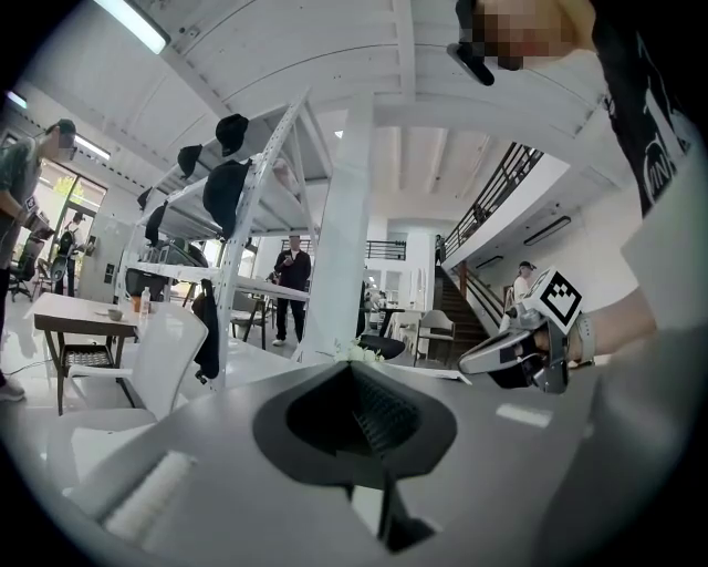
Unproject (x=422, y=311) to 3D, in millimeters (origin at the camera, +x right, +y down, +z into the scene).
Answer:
(1171, 506, 2602)

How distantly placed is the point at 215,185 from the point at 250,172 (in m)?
0.16

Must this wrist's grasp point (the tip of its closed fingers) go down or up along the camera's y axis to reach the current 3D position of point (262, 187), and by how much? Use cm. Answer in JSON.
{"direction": "up", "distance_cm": 35.3}

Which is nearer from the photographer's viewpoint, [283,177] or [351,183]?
[283,177]

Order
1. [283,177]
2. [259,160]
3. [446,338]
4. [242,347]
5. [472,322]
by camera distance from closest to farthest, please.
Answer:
[259,160], [283,177], [242,347], [446,338], [472,322]

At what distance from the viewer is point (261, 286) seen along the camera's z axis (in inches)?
22.67

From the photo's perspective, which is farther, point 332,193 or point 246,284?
point 332,193

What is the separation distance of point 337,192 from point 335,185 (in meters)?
0.06

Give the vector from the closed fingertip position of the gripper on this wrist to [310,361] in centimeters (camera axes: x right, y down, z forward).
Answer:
(-20.6, 33.9, 64.5)

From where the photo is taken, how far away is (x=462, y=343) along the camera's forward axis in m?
3.20

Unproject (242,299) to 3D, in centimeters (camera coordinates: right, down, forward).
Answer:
(-92.1, 15.8, 127.7)

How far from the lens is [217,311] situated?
0.38 m

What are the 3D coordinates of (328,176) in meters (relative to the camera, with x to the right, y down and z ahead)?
(-0.165, -0.754, 1.084)

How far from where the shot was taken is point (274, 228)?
110.3 cm

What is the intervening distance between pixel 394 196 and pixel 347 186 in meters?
6.25

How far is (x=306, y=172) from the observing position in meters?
1.06

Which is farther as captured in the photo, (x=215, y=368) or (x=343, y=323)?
(x=343, y=323)

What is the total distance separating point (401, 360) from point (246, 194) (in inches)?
100.47

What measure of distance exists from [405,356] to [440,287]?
1268 millimetres

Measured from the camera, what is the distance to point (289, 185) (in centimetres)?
64.5

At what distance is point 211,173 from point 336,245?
0.60 metres

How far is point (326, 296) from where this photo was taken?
2.622ft

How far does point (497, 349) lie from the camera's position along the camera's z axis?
0.531ft

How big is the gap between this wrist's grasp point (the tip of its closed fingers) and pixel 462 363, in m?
0.18

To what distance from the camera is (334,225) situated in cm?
86.3

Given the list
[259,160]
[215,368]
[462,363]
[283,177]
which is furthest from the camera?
[283,177]

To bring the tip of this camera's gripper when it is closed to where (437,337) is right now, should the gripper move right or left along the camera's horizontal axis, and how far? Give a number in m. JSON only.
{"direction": "right", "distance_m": 1.157}
